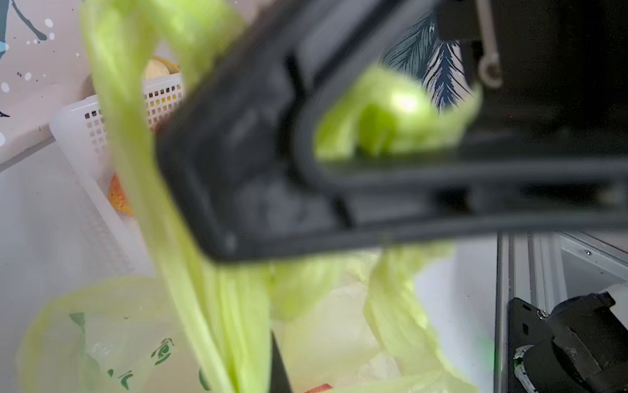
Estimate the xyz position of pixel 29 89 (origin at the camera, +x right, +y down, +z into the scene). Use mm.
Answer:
(-470, -164, 459)

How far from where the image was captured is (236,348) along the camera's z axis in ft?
0.225

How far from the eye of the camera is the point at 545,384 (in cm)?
45.1

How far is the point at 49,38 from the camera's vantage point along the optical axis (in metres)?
0.457

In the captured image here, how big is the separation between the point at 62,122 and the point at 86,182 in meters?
0.119

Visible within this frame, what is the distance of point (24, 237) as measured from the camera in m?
0.382

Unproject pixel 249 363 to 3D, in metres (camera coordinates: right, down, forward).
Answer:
(-0.014, 0.031, 0.070)

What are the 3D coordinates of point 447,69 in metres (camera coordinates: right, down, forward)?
(0.224, -0.211, 0.620)

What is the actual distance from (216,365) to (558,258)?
712 millimetres

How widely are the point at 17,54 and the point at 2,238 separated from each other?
26.8cm

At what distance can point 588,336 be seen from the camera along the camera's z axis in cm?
38.6

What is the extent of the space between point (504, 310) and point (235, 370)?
1.844 feet

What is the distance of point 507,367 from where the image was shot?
0.492 meters

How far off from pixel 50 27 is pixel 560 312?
0.758 m

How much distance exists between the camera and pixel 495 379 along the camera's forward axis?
47.7 centimetres

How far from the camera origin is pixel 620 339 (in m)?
0.373

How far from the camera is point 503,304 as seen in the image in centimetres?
55.5

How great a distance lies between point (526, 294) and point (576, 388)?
16.6 cm
